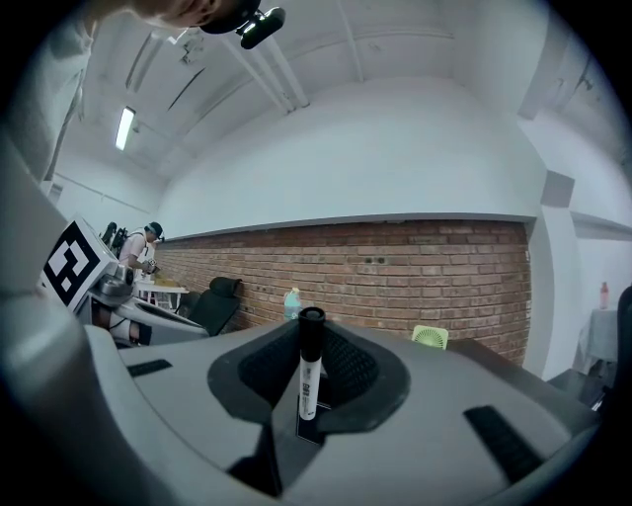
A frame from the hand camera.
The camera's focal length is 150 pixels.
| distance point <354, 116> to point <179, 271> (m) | 2.821 |
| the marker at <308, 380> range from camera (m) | 0.103 |
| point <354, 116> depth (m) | 0.964 |
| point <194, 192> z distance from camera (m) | 1.771 |
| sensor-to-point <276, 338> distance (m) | 0.079 |
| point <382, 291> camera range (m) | 0.777 |
